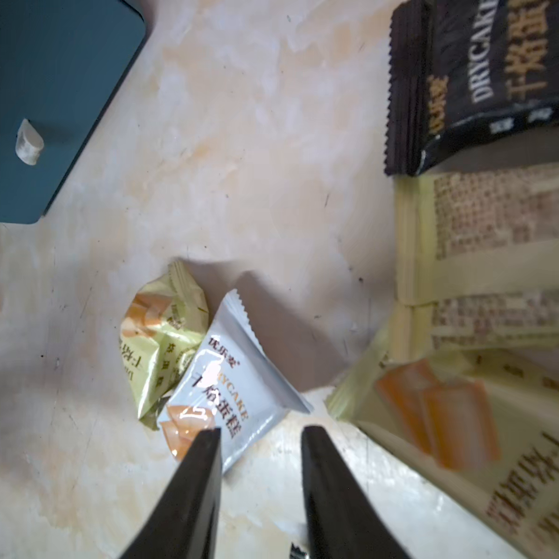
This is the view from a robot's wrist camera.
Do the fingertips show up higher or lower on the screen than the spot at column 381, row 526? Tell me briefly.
In the photo, the fingertips appear higher than the spot at column 381, row 526.
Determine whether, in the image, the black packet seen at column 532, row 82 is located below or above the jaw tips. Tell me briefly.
In the image, the black packet seen at column 532, row 82 is above the jaw tips.
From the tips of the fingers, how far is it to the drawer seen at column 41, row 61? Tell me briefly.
About 0.211m from the drawer seen at column 41, row 61.
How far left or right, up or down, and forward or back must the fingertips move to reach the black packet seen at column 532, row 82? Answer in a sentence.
That's 0.065m to the right, 0.093m up and 0.024m forward.
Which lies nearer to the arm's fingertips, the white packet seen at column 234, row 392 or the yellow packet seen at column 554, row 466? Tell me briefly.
the white packet
